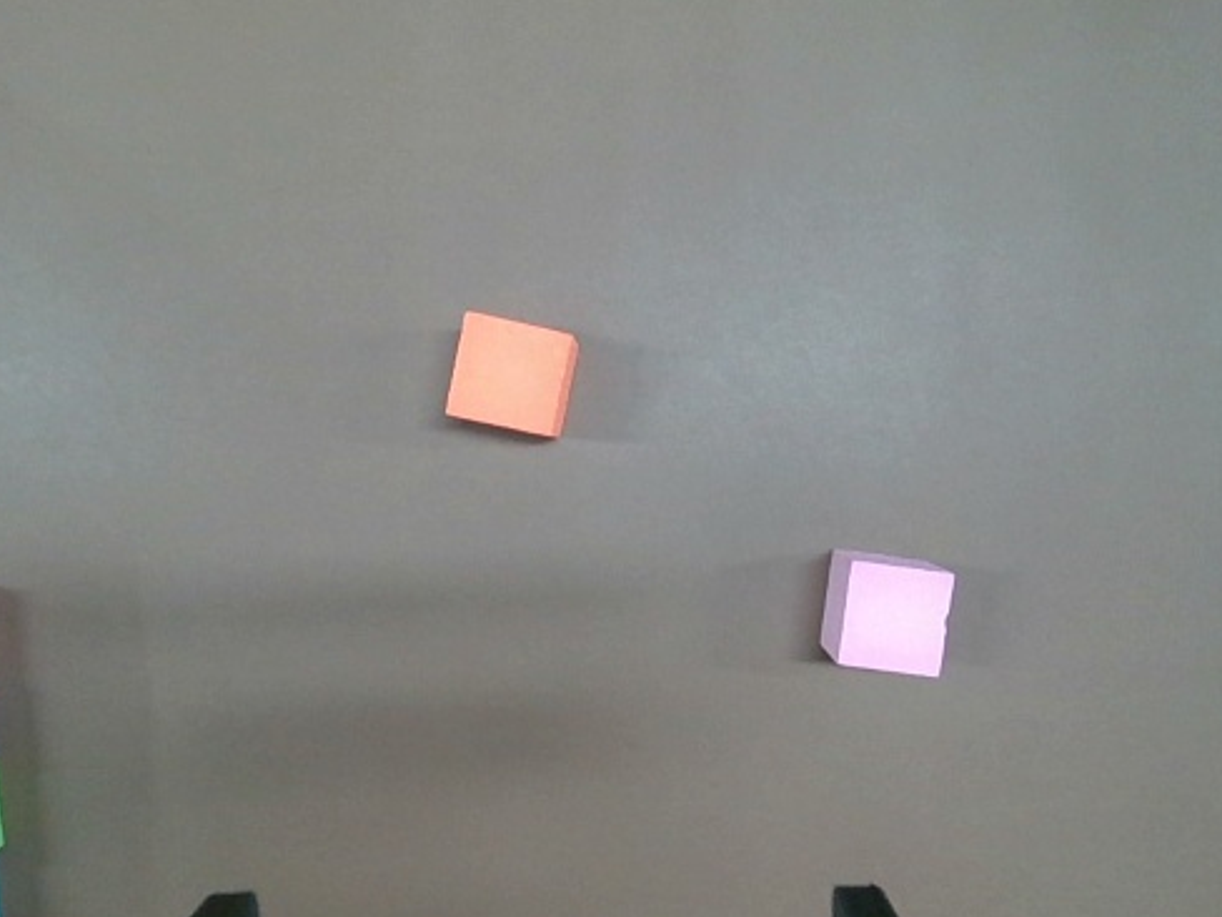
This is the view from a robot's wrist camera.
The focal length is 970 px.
If I tell a helper to swap the pink block at (887, 612) with the orange block at (514, 377), in which direction would they carry the orange block at (514, 377) across the image, right or left? -> Right
Which way does the pink block at (887, 612) slide in the picture if it's pulled toward the orange block at (514, 377), right or left? -> Left
